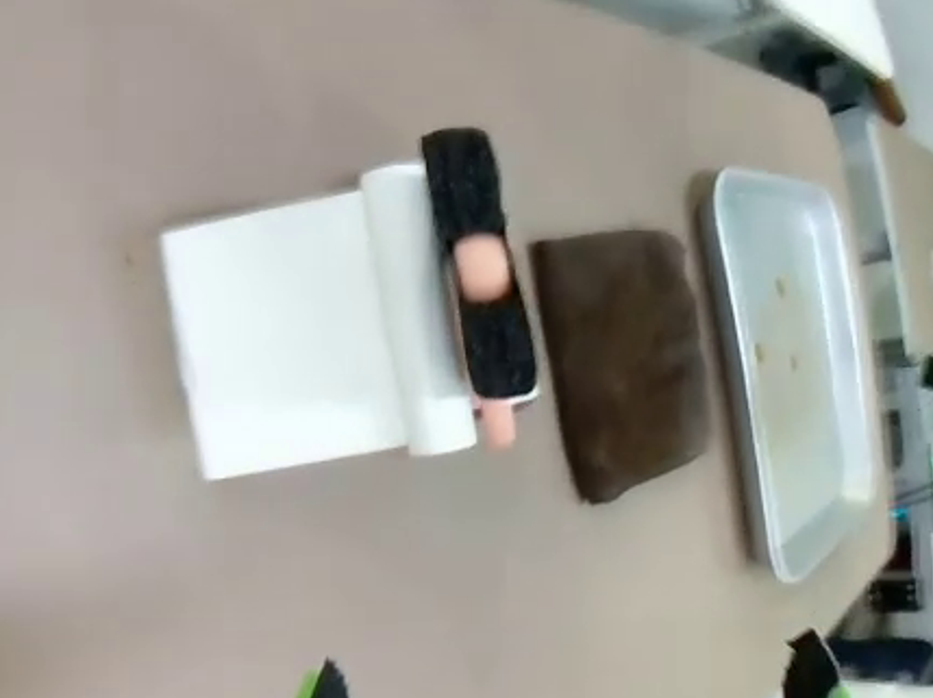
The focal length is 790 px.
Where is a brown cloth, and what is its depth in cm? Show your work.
Location: (620, 327)
Edge pixels: (606, 233), (644, 481)
Size in pixels = sqrt((644 - 606)^2 + (481 - 233)^2) = 251 px
Real size: about 16.2 cm
Distance from the camera = focal length * real size / size in pixels = 790 * 16.2 / 251 = 51.0 cm
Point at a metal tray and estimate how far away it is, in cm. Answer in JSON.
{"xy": [775, 240], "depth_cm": 71.8}
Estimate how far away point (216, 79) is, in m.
0.32
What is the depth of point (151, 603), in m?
0.28
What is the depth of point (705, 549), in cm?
58.4
